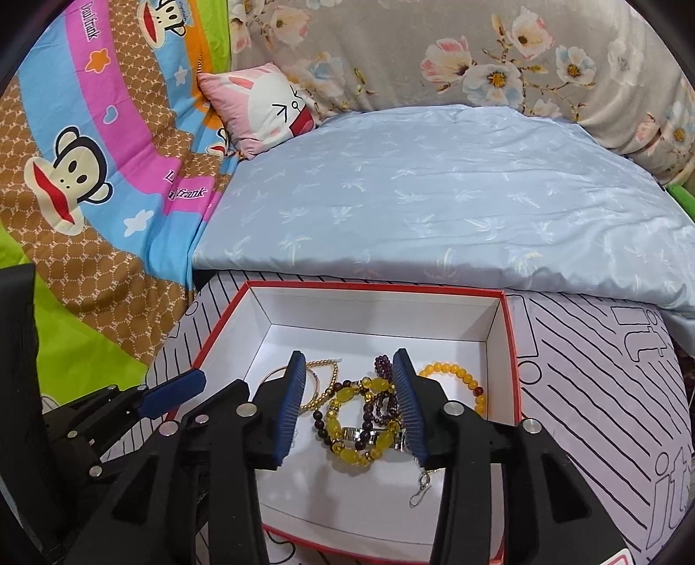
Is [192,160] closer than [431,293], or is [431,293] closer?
[431,293]

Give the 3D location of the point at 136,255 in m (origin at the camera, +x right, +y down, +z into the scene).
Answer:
(-0.338, -0.060, 0.328)

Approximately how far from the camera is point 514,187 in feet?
1.129

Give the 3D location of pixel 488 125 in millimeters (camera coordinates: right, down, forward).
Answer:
(417, -499, 610)

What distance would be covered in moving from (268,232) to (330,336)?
0.600ft

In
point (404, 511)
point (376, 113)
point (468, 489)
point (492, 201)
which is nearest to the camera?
point (468, 489)

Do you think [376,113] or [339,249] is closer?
[339,249]

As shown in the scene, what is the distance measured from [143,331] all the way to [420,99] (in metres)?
1.030

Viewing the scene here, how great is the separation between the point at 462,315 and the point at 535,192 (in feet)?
0.979

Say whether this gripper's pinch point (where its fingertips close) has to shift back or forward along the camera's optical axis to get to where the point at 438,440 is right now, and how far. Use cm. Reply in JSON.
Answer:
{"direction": "back", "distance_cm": 6.3}

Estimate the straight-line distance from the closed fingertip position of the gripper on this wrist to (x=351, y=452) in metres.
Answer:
0.085

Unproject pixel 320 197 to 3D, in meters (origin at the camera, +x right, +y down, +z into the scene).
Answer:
(-0.044, -0.147, 0.399)

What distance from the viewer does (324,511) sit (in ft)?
0.483

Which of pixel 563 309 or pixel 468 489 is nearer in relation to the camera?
pixel 468 489

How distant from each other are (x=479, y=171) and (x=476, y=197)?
0.112 m

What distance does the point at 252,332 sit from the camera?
10.11 inches

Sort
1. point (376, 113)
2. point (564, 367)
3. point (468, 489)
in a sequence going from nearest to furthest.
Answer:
point (468, 489)
point (564, 367)
point (376, 113)

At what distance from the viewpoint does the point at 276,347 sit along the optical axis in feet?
0.867

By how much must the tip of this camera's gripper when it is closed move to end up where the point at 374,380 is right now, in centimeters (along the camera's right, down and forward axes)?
(1.9, 3.2, 7.4)

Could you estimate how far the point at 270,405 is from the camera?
3.18 inches

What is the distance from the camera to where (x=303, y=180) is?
464mm

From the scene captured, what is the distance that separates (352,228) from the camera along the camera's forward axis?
1.068ft

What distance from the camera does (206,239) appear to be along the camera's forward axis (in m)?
0.386

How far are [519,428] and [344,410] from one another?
0.163 m

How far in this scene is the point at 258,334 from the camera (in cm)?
26.6

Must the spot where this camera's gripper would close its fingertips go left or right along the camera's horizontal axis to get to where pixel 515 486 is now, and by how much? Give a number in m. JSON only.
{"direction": "right", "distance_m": 0.045}

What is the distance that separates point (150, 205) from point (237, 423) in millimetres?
496
